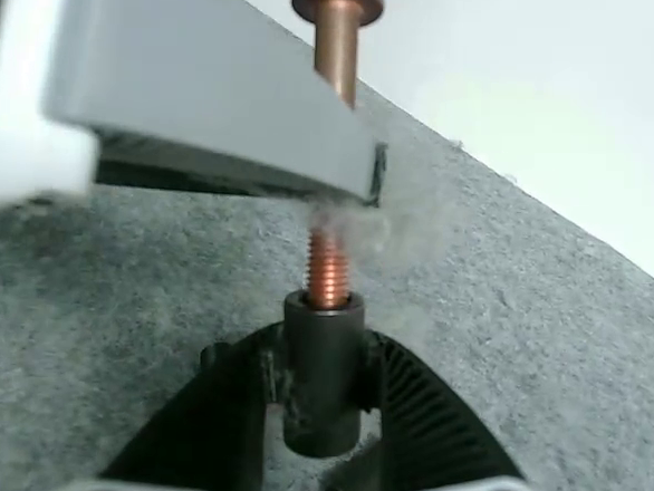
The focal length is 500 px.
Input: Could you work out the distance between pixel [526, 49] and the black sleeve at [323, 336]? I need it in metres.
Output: 0.431 metres
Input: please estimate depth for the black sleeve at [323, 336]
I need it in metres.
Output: 0.112 metres
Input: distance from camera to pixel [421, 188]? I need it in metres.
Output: 0.426 metres
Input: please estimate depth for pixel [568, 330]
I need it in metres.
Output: 0.332 metres
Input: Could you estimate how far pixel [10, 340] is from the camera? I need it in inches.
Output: 8.5 inches
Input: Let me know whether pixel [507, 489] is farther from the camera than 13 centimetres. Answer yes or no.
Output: no
